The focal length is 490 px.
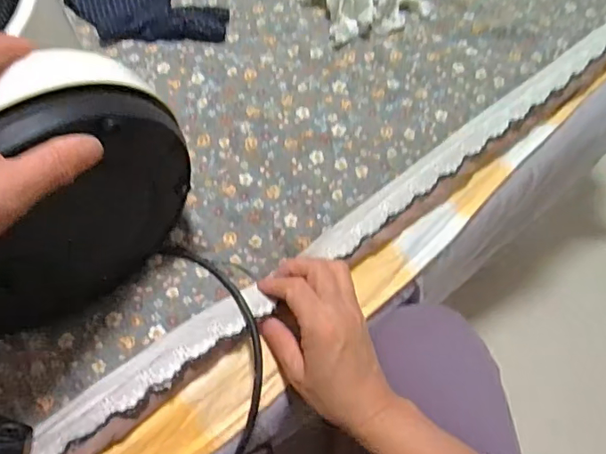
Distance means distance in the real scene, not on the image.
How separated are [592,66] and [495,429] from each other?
0.37 m

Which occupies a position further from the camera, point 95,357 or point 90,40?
point 90,40

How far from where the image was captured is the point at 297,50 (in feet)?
1.55

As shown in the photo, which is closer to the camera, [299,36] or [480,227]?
[299,36]

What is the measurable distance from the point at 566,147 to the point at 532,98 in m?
0.11

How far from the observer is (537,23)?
1.746 ft

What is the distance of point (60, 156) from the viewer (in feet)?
0.74

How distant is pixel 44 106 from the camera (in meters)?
0.24

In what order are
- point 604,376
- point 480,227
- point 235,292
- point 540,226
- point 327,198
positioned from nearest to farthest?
point 235,292 < point 327,198 < point 480,227 < point 540,226 < point 604,376

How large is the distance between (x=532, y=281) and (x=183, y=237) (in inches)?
46.93

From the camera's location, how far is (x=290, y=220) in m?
0.43

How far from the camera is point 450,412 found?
17.71 inches

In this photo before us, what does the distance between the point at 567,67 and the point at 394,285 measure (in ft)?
0.93

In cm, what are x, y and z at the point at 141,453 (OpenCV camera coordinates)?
(-12.1, 16.7, 36.2)

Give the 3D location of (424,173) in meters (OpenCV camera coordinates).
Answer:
(0.105, -0.049, 0.456)

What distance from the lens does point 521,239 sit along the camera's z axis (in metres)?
1.33

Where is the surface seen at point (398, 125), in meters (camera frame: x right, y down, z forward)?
(0.084, -0.094, 0.462)

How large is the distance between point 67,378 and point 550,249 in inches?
47.86

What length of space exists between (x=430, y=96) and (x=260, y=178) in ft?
0.59

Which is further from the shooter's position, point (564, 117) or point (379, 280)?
point (564, 117)

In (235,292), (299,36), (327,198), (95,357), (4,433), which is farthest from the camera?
(299,36)

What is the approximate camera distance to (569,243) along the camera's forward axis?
1.25 metres

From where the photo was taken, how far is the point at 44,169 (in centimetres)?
21.7
